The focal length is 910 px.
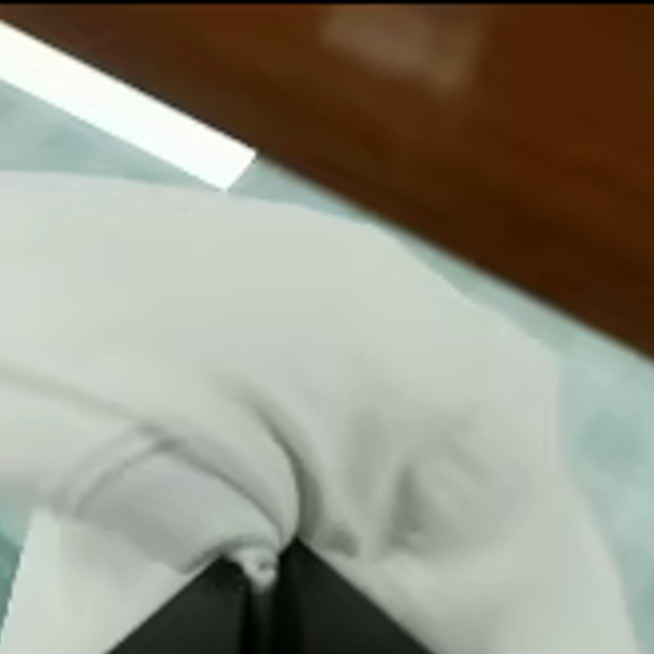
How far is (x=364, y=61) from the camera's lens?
2.445 ft

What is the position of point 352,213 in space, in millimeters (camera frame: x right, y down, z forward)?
(19, -87, 717)

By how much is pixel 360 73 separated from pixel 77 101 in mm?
231

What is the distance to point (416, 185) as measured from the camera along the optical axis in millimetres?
720

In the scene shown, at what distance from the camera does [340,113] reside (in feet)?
2.436

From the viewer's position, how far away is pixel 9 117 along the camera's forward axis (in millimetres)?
740

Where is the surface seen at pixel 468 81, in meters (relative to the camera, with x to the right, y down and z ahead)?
(0.108, -0.189, 0.732)

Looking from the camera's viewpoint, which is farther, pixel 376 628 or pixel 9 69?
pixel 9 69

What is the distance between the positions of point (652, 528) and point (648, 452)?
0.052m

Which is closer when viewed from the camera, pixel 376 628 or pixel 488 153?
pixel 376 628

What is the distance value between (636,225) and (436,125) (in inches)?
6.56

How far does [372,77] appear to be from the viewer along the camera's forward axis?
0.743 meters

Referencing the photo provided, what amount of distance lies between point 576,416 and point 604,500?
0.196 ft

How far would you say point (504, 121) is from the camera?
723 millimetres

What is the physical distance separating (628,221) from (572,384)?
139 millimetres

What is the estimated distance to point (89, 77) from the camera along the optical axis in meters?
0.763

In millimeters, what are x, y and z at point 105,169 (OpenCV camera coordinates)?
(-174, -124, 717)

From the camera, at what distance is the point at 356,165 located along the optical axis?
73.1 centimetres

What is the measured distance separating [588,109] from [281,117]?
23.4cm

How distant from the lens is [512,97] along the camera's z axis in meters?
0.728

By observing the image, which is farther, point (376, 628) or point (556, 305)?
point (556, 305)
